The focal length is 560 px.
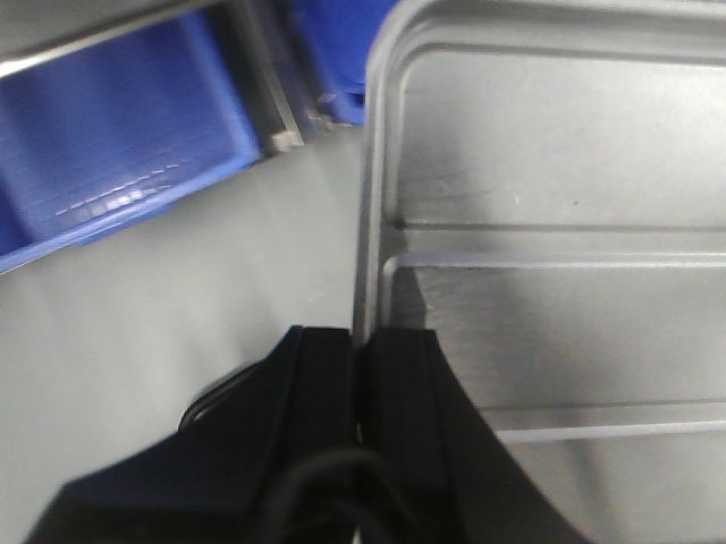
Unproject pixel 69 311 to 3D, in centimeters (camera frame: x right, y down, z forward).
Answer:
(-47.3, 10.9, 95.7)

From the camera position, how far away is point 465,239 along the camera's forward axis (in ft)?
0.498

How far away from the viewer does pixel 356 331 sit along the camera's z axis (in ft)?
0.401

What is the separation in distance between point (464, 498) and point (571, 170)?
110 mm

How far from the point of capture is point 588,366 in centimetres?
16.4

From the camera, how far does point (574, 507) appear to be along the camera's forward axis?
17.3 cm

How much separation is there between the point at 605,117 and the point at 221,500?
0.460 ft

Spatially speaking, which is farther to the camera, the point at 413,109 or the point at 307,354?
the point at 413,109

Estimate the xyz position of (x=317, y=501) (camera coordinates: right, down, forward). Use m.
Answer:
(-0.004, 0.034, 0.076)

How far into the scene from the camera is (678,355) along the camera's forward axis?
16.9cm

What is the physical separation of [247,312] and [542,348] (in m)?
0.851

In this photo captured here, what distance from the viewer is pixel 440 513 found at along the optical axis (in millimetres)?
70

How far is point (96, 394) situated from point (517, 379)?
914 millimetres

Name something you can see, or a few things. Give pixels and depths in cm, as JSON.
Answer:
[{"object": "tray", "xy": [545, 226], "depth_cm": 15.5}, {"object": "blue crate", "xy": [114, 147], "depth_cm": 82.2}]

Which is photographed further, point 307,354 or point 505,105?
point 505,105

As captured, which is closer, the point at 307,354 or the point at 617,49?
the point at 307,354

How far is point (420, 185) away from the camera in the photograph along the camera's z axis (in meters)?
0.149

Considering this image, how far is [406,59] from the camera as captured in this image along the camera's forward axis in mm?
142
